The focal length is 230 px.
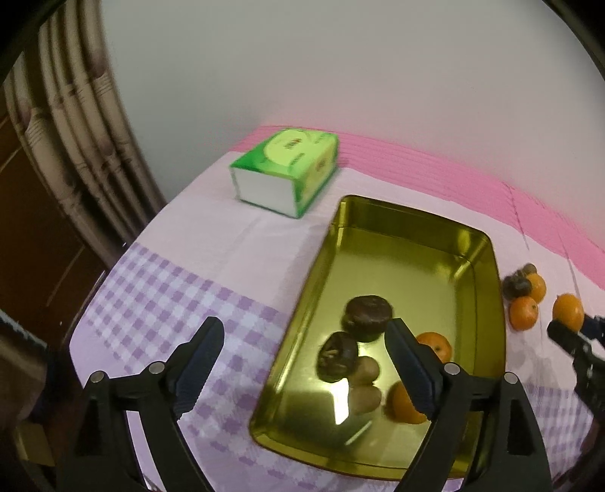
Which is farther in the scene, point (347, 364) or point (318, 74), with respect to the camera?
point (318, 74)

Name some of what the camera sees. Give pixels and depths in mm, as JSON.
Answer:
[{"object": "tabletop", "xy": [235, 242], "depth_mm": 265}]

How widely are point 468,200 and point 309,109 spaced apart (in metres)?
0.360

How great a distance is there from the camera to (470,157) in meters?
0.344

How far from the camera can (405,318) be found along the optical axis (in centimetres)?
20.0

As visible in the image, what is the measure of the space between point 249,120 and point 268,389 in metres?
0.570

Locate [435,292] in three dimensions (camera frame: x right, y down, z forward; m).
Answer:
(0.137, 0.038, 0.213)

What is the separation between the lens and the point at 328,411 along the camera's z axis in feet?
0.510

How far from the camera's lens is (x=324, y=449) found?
0.135m

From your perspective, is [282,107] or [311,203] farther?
[282,107]

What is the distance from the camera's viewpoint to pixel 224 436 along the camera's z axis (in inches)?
5.52

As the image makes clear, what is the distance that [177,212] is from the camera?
0.310 metres

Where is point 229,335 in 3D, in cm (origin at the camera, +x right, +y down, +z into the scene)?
(-6.7, 7.2, 19.5)

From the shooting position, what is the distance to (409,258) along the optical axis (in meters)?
0.240

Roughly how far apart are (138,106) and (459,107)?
971mm

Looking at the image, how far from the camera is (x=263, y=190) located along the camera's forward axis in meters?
0.276

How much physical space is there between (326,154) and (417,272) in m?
0.189

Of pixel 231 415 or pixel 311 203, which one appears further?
pixel 311 203
